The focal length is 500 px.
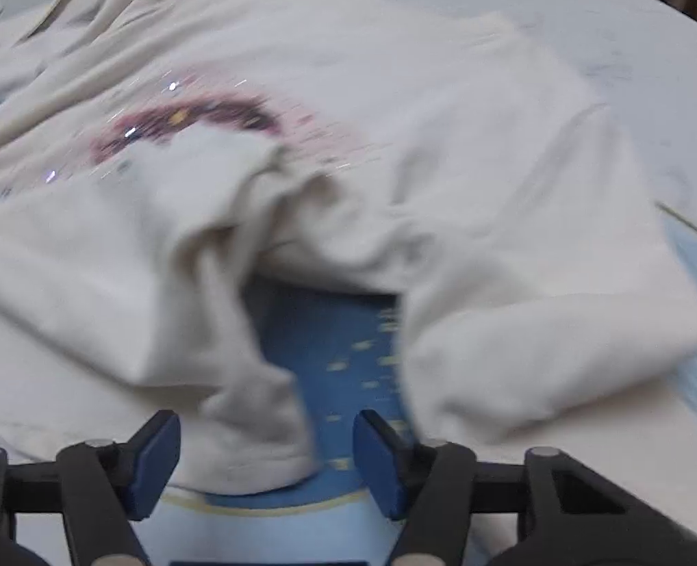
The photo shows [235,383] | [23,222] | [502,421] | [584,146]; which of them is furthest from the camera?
[584,146]

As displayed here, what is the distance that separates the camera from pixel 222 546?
0.173 m

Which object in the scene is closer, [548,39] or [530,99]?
[530,99]

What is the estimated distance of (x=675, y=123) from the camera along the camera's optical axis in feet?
0.963

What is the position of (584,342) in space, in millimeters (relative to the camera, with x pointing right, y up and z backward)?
(86, -20, -171)

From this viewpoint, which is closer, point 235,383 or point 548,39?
point 235,383

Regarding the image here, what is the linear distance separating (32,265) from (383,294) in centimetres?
15.5

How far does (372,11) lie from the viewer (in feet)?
1.152

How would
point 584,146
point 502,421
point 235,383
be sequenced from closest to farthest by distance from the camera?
point 235,383, point 502,421, point 584,146

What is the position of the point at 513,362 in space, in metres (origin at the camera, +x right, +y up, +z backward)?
(0.060, -0.028, -0.178)

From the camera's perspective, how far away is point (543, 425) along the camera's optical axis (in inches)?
7.46

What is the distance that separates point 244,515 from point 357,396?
0.212 feet

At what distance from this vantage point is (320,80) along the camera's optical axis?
11.85 inches

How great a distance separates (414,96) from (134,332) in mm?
209

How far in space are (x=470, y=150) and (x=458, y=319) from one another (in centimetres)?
11.1

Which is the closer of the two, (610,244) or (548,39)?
(610,244)

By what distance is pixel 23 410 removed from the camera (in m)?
0.179

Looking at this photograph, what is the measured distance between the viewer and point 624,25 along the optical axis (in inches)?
13.87

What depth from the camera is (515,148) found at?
259mm

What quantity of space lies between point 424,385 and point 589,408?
0.074 m

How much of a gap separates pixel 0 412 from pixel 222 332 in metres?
0.121

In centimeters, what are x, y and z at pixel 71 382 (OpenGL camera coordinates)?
(-11.0, -4.0, -18.2)

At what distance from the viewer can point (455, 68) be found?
30.7 cm
